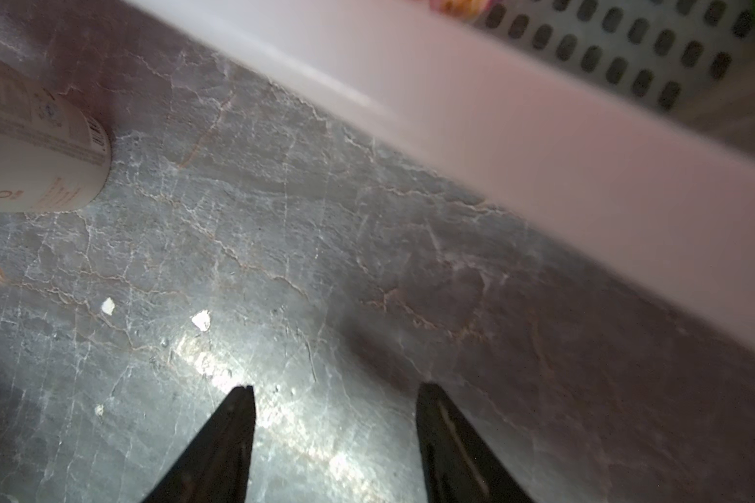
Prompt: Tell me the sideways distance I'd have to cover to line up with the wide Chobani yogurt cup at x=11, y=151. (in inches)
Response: 4.5 in left, roughly.

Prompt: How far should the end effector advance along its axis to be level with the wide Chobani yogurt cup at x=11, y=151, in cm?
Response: About 4.9 cm along the axis.

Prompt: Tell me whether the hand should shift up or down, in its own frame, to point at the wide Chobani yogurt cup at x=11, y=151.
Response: Move the gripper up.

